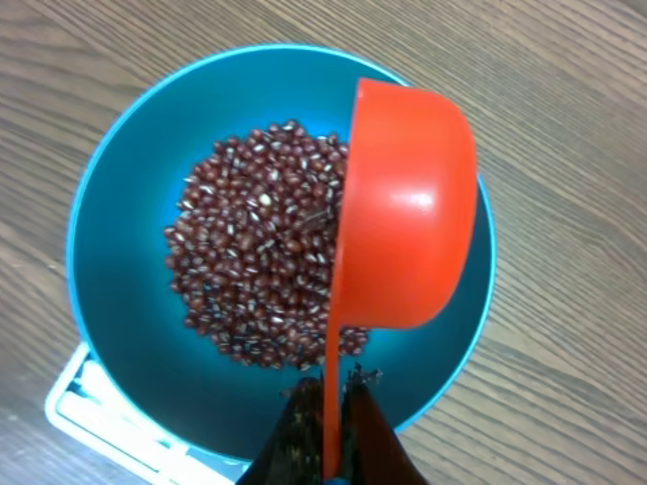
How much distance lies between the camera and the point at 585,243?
284 millimetres

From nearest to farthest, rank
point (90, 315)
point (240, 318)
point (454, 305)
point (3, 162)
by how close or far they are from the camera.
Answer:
point (90, 315) → point (454, 305) → point (240, 318) → point (3, 162)

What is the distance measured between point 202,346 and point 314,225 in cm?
8.0

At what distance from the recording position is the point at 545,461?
0.876 feet

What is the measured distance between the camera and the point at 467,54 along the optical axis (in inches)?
11.64

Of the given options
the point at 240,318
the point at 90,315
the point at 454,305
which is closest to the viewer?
the point at 90,315

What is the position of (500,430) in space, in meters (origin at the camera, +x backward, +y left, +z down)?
(-0.268, -0.111, 0.118)

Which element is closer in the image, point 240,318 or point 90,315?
point 90,315

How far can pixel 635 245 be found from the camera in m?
0.286

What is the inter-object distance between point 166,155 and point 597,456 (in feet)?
1.018

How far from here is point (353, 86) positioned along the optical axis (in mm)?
193

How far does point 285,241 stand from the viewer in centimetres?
21.7

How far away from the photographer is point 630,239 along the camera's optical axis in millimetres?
286

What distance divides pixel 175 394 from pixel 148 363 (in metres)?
0.017

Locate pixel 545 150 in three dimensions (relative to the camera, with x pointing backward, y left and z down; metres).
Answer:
(-0.290, -0.151, -0.063)

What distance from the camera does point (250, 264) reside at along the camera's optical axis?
21.7 centimetres

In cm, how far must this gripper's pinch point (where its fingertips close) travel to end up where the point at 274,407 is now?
12.2

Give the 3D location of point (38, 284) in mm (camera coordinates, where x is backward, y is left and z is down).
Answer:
(-265, 168, 25)

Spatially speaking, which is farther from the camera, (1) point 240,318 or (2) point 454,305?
(1) point 240,318

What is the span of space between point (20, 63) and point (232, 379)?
0.239 m

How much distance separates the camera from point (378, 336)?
226mm

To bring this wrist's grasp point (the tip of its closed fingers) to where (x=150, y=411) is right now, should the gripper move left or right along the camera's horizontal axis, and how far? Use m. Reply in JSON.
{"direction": "left", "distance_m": 0.068}

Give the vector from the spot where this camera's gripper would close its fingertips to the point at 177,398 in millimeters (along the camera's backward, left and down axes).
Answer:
(-86, 64, 29)

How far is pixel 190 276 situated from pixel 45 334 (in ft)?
0.370

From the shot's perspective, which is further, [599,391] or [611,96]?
[611,96]

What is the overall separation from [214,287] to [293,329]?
44 mm

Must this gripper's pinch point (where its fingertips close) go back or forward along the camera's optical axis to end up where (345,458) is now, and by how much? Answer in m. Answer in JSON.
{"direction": "back", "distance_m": 0.022}
